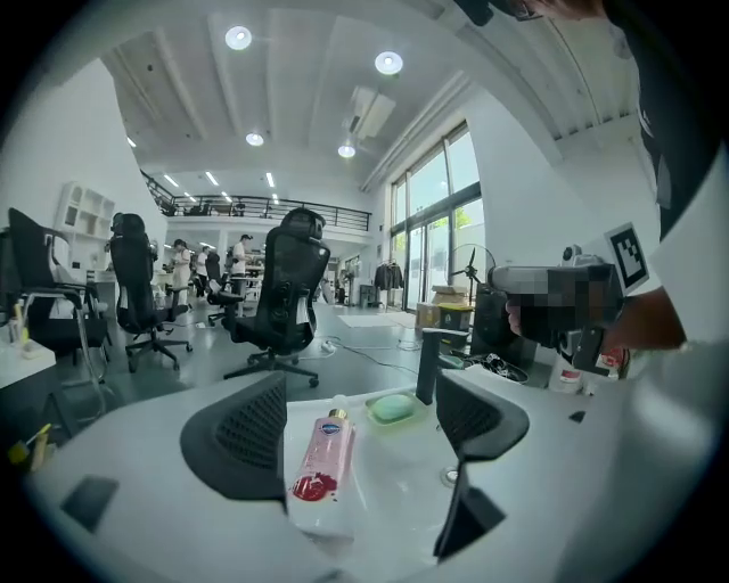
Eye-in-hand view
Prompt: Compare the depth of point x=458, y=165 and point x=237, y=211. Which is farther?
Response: point x=237, y=211

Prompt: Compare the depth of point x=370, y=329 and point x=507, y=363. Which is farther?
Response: point x=370, y=329

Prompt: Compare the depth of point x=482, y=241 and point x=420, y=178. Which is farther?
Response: point x=420, y=178

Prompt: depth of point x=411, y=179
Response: 5.01 meters

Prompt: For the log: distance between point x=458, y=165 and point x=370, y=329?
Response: 4.14 meters

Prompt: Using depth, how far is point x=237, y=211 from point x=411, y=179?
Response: 6.06 meters

